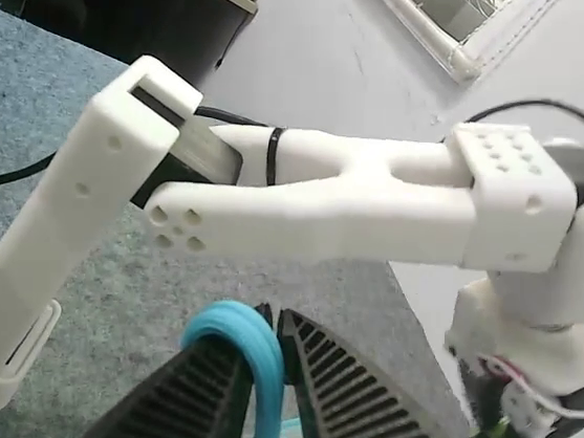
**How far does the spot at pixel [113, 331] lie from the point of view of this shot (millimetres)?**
About 367 mm from the camera.

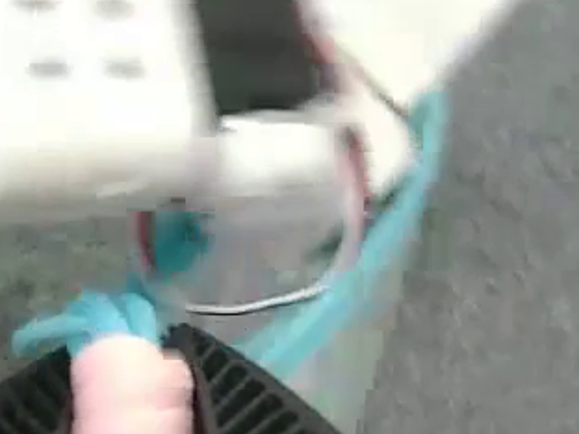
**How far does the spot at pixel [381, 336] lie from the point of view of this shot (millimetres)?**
About 388 mm from the camera.

